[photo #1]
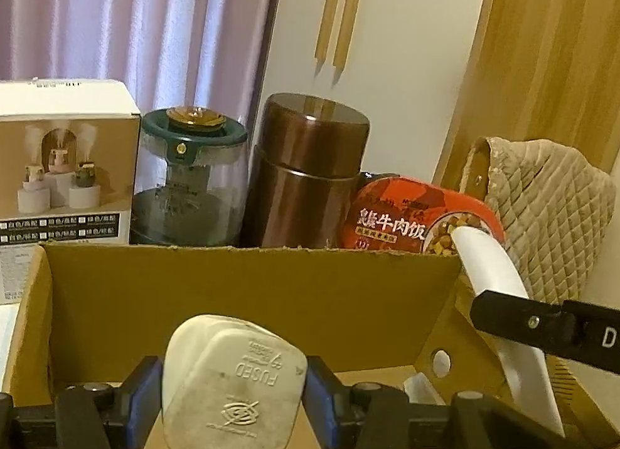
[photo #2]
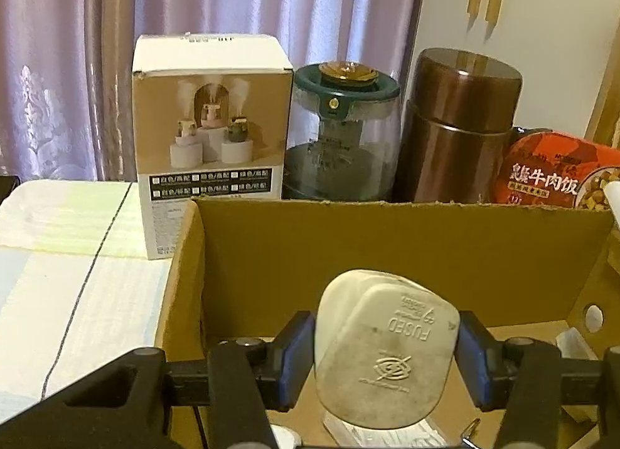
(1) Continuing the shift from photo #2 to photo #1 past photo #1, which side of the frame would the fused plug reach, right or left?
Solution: left
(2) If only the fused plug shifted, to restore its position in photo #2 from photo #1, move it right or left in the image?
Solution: right
